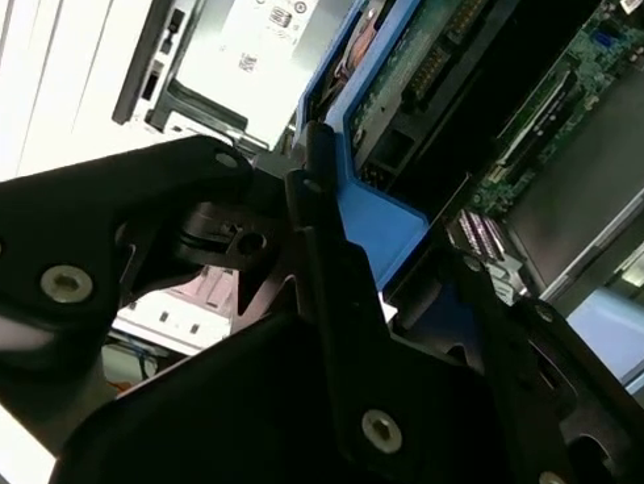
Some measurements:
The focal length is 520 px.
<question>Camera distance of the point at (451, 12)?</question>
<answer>Close to 0.12 m.</answer>
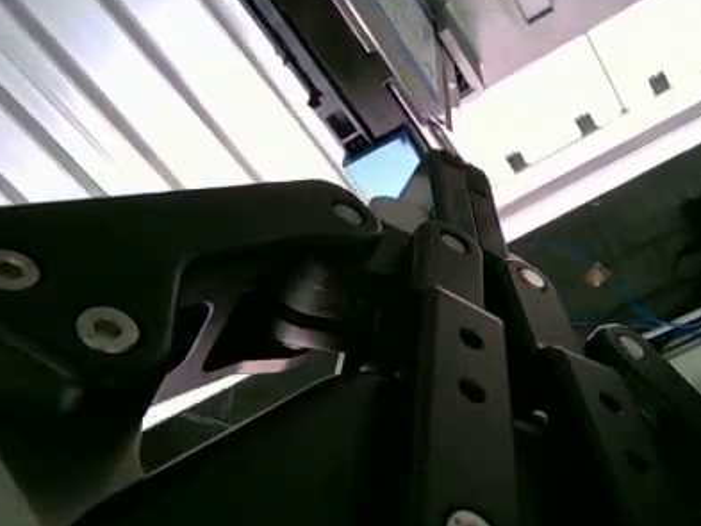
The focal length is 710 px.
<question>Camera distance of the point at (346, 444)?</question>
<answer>Close to 0.08 m.</answer>
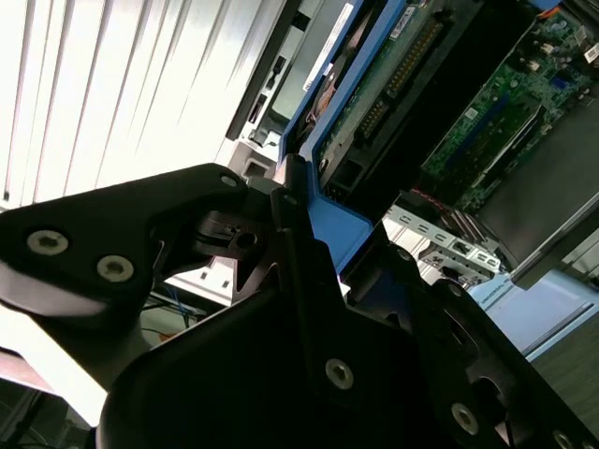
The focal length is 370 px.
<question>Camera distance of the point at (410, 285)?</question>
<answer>Close to 0.11 m.</answer>
